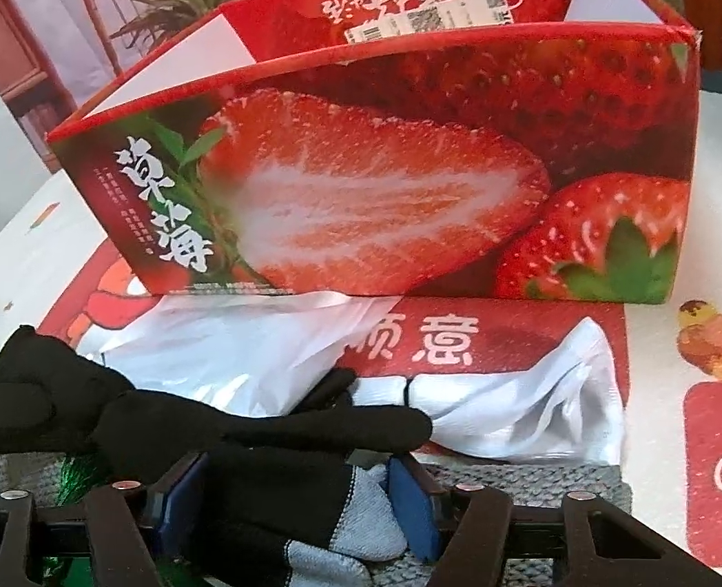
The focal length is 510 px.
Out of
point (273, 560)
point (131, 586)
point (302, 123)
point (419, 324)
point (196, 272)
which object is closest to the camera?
point (131, 586)

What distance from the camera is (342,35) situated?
14.83 inches

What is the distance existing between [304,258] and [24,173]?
1119 millimetres

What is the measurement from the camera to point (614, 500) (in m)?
0.130

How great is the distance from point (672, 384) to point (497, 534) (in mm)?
154

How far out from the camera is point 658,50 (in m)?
0.135

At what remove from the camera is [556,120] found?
167 millimetres

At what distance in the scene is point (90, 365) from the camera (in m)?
0.196

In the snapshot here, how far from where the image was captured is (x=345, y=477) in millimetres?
128

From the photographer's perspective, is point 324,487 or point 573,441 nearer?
point 324,487

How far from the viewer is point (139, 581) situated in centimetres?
5.6

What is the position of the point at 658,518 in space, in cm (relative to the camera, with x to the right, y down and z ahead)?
(10.9, 7.5, 14.8)

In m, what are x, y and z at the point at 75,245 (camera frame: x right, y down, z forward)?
(-0.257, -0.049, 0.416)

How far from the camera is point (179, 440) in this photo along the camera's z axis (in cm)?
16.5

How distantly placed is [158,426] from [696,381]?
216 millimetres

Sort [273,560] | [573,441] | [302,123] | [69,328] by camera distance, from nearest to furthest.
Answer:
[273,560]
[573,441]
[302,123]
[69,328]

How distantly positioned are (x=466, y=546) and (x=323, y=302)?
0.663ft

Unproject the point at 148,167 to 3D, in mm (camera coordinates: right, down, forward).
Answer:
(-103, -64, 234)

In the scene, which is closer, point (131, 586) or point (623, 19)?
point (131, 586)

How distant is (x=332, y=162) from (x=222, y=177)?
5.6 cm

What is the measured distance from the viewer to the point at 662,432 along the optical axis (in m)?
0.171

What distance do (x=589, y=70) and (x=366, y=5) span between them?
10.30 inches

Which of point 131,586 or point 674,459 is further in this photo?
point 674,459
